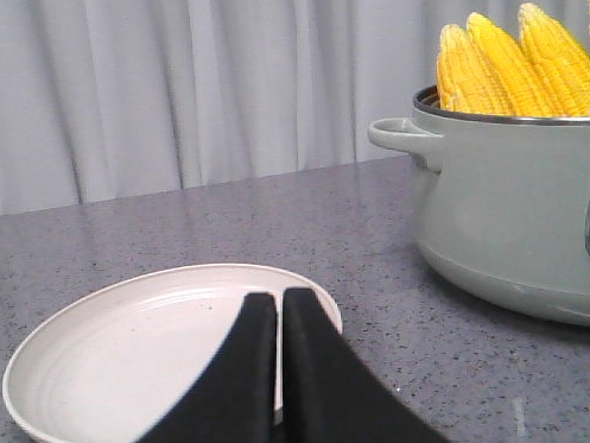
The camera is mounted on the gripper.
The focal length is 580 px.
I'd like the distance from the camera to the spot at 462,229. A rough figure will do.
It's about 15 in away.
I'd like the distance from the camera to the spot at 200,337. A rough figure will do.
It's about 16 in away.
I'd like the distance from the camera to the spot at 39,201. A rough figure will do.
It's about 29 in away.
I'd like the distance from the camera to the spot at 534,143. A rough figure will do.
It's about 13 in away.
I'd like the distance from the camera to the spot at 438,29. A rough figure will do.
It's about 32 in away.
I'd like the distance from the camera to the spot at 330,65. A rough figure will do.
It's about 31 in away.
